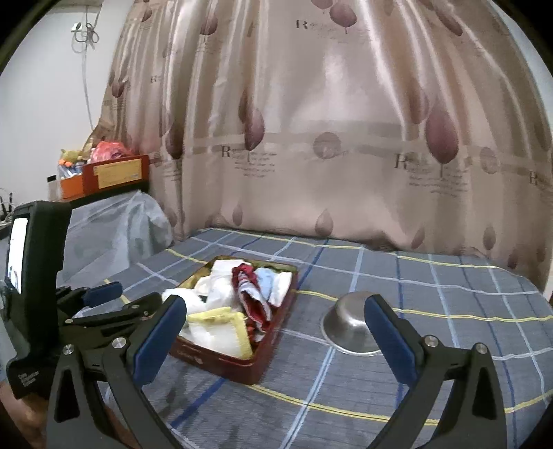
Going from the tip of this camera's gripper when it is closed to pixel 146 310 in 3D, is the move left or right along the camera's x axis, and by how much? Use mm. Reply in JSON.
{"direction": "left", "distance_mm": 110}

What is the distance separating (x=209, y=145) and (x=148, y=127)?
0.477m

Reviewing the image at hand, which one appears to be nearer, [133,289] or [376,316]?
[376,316]

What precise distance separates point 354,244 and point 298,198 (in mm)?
206

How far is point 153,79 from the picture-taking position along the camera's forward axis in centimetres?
70.7

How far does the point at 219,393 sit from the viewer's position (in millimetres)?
186

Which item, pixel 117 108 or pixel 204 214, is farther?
pixel 117 108

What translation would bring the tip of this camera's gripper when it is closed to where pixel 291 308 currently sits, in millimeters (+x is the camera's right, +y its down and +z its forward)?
(26, 90, 217)

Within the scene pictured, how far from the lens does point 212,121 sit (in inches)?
24.48

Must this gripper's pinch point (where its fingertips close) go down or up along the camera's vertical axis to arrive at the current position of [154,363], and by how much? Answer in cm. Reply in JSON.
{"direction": "down", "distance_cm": 1.7}

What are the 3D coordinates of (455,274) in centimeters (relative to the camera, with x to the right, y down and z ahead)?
(44.9, 9.9, 38.4)

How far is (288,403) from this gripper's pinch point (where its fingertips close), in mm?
154

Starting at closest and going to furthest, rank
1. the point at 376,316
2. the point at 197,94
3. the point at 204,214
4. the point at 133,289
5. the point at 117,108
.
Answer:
1. the point at 376,316
2. the point at 133,289
3. the point at 197,94
4. the point at 204,214
5. the point at 117,108

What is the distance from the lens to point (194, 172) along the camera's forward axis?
2.179 feet

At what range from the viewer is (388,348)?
0.252 ft

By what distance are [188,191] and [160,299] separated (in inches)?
22.41

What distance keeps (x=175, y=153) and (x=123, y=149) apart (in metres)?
0.411

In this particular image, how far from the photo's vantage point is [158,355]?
0.070m

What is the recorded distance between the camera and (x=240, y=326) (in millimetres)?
232

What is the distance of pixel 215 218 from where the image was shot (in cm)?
76.9

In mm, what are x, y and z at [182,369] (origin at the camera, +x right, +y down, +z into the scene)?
(-118, 171, 212)

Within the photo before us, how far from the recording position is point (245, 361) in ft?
0.628

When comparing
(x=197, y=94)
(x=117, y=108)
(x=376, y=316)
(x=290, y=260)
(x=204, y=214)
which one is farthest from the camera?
(x=117, y=108)

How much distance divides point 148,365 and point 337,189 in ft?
1.869

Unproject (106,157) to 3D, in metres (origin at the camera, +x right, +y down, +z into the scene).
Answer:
(-0.768, -0.351, 0.688)

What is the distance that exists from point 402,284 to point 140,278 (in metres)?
0.583

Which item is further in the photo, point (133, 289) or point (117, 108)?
point (117, 108)
